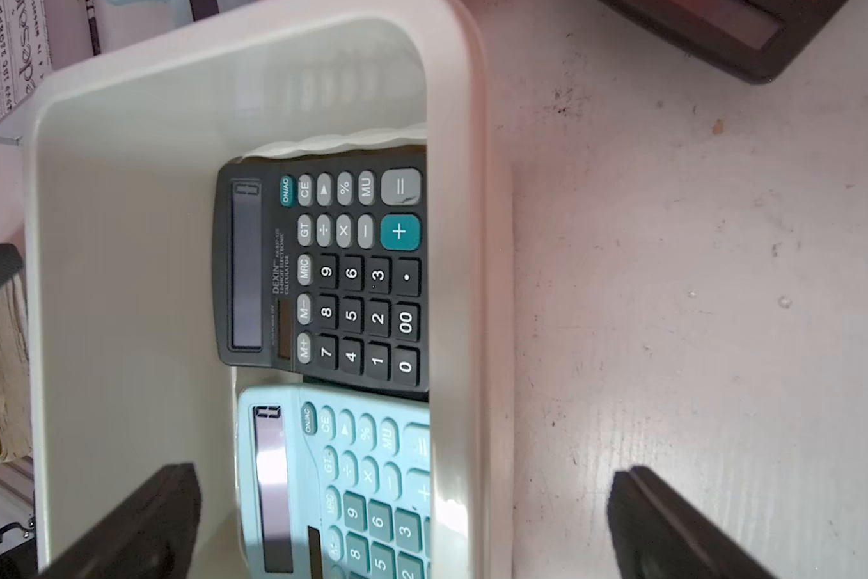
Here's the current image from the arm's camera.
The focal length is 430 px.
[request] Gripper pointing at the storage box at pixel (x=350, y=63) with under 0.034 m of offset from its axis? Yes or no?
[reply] No
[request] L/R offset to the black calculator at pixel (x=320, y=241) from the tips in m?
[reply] Left 0.054 m
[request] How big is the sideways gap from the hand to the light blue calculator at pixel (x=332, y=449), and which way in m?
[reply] Left 0.046 m
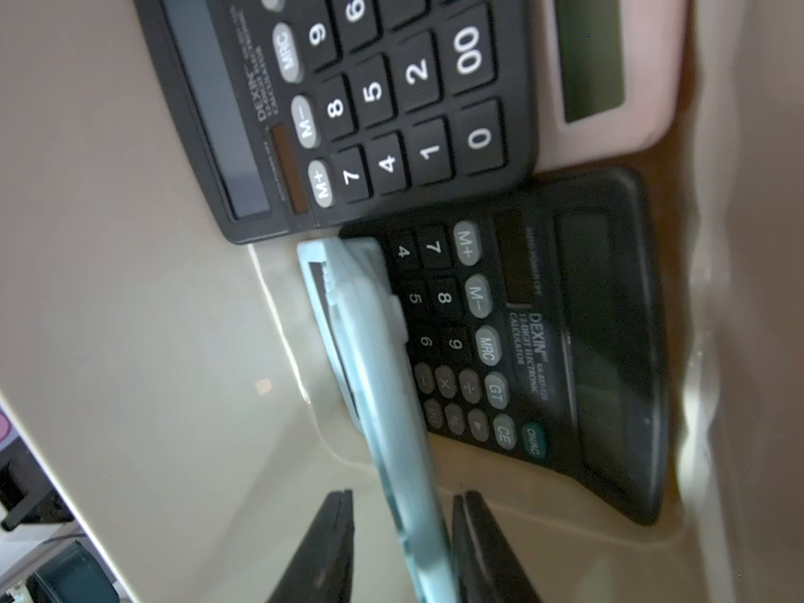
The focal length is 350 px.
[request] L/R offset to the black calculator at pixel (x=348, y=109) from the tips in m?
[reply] Left 0.022 m
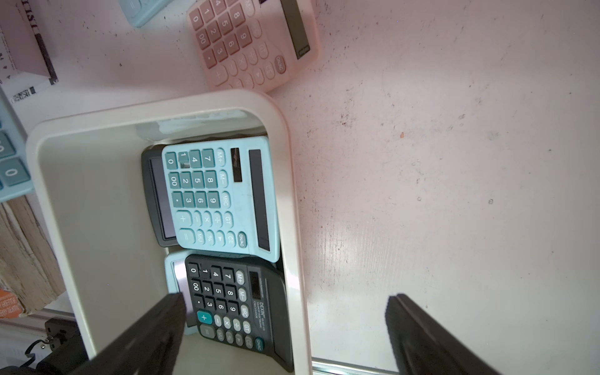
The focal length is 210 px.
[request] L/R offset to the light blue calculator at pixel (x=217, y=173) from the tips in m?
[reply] Left 0.079 m
